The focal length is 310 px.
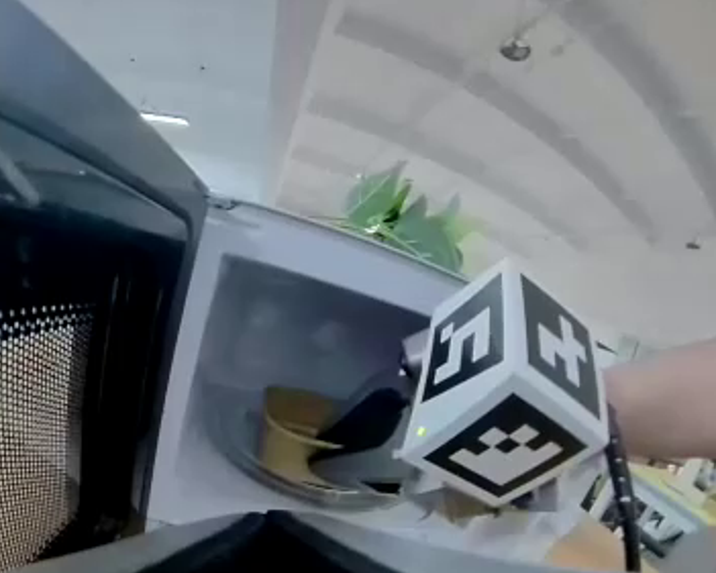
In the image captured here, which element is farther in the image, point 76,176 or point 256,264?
point 256,264

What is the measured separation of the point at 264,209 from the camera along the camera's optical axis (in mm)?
172

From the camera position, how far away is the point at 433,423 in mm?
126

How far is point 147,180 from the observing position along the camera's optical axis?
0.085 meters

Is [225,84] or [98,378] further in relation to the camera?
[225,84]

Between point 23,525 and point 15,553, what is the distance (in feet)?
0.049

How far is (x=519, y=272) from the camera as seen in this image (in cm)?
14.4

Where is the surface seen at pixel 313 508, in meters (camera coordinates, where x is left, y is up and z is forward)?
(0.027, -0.177, 0.206)

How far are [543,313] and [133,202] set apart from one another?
0.162 m

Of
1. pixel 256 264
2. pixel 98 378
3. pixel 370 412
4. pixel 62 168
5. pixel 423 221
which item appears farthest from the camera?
pixel 423 221

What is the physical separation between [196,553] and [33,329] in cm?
8.2

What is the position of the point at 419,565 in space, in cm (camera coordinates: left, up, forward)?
(-1.9, -6.4, 5.7)

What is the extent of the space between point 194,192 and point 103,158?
0.219ft

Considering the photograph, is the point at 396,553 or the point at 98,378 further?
the point at 98,378

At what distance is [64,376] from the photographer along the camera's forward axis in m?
0.074

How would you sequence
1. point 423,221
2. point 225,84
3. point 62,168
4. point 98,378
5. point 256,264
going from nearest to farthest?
point 62,168
point 98,378
point 256,264
point 423,221
point 225,84

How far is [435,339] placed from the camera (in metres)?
0.171

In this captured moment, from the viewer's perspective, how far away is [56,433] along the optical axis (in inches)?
2.73

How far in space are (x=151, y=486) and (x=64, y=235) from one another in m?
0.175

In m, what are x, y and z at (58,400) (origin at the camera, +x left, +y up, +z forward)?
(0.106, -0.036, 0.071)

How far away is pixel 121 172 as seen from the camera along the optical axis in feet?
0.231

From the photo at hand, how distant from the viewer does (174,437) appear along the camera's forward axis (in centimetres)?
15.4

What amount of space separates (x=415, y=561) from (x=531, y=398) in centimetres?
7.1
